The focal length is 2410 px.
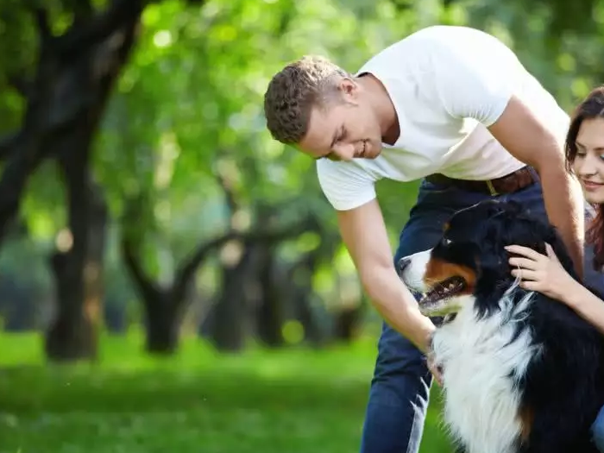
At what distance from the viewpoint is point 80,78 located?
25.5m

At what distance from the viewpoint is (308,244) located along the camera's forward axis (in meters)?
48.9

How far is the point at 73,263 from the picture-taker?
3205 centimetres

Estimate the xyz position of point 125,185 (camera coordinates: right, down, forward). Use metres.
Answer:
(-2.74, -0.64, 37.39)

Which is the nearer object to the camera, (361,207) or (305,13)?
(361,207)

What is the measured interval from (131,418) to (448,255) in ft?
36.3

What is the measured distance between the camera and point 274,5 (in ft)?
102

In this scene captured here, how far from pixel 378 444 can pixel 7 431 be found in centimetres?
787

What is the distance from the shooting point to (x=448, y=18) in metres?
26.0

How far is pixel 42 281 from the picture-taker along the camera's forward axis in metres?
76.2

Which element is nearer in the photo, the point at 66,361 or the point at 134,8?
the point at 134,8

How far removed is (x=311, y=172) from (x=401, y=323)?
1354 inches

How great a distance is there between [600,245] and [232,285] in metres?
40.0

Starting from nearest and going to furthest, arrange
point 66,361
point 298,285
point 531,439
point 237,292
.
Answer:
point 531,439 → point 66,361 → point 237,292 → point 298,285

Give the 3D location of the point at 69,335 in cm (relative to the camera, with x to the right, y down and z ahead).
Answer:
(-316, 148, 3273)

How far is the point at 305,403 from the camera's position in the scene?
24499 mm

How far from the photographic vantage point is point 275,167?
4216 centimetres

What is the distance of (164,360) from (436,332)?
33.8m

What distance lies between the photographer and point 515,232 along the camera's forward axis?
7977 mm

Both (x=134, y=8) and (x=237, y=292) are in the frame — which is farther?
(x=237, y=292)

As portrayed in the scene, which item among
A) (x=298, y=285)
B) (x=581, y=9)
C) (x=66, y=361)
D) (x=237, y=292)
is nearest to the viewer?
(x=581, y=9)

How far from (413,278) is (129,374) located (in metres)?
20.1

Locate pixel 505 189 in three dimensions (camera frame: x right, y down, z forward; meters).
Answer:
(0.75, -0.14, 8.93)
